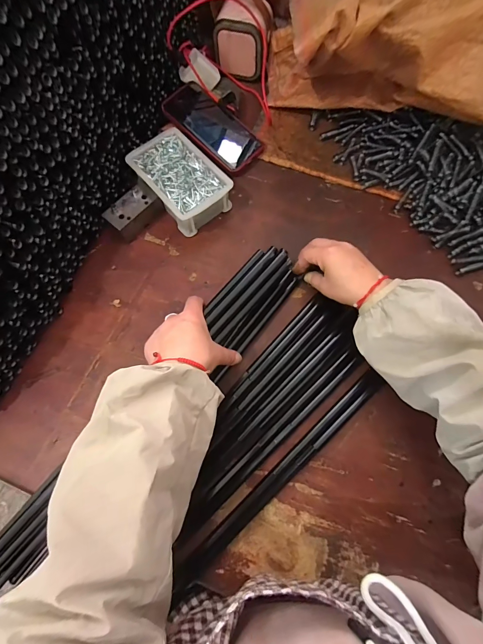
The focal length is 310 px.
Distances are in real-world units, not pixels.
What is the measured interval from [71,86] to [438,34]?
42.0 cm

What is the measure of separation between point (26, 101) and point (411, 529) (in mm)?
630

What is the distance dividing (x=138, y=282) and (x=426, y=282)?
1.217ft

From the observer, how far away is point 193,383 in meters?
0.287

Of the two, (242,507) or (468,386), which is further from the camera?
(242,507)

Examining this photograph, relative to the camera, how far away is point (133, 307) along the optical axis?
1.455 ft

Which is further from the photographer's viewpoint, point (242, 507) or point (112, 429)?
point (242, 507)

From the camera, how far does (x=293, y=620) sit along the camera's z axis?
0.230 m

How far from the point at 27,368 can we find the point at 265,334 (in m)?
0.324

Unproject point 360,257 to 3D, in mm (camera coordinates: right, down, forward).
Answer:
(142, -77, 370)

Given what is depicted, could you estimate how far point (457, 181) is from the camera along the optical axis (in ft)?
1.489

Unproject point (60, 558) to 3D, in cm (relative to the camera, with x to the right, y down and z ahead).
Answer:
(-11.7, 15.3, 20.1)

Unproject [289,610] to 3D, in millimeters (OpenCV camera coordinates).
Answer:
(37, 221, 238)

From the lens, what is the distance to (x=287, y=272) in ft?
1.461

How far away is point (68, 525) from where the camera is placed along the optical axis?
8.47 inches

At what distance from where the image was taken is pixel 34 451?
1.264 feet

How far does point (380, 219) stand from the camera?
19.21 inches

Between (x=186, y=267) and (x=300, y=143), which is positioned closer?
(x=186, y=267)

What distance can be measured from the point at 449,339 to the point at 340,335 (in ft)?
0.465

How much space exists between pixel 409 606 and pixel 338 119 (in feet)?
2.066

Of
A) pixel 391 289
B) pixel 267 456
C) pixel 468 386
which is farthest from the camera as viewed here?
pixel 267 456

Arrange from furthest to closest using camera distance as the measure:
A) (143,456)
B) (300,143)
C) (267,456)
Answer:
(300,143), (267,456), (143,456)

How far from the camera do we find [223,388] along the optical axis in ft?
1.288
